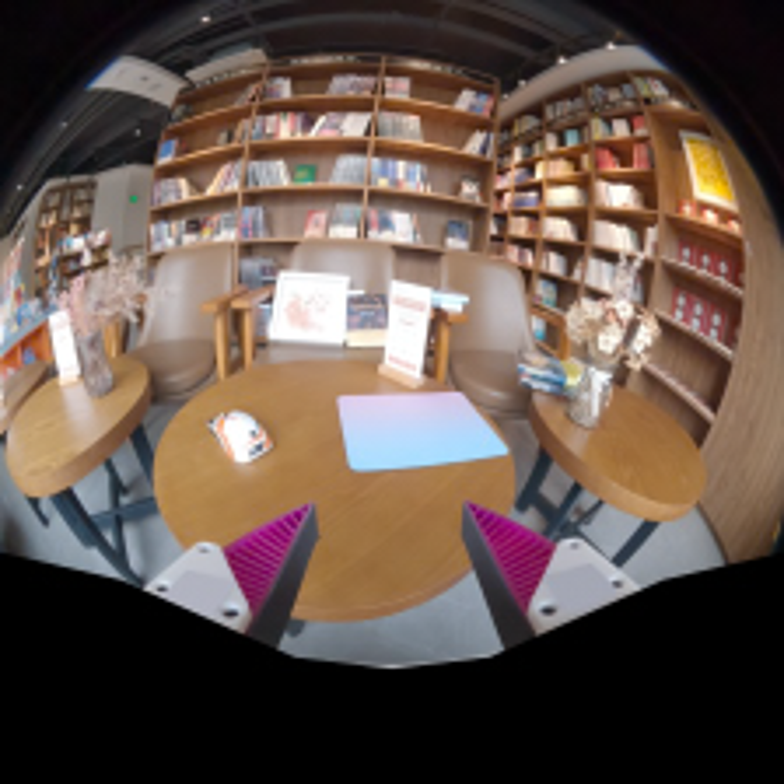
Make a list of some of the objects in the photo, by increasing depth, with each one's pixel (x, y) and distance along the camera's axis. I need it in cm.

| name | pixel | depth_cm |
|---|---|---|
| glass vase | [593, 390] | 54.0 |
| white sign stand | [407, 302] | 61.0 |
| brown leather chair | [183, 337] | 105.9 |
| white framed picture | [306, 306] | 109.7 |
| book | [365, 313] | 112.3 |
| brown leather chair | [369, 267] | 116.5 |
| brown leather chair | [484, 348] | 127.2 |
| book | [302, 173] | 168.5 |
| book | [470, 187] | 174.8 |
| book | [316, 218] | 189.1 |
| book | [456, 232] | 195.2 |

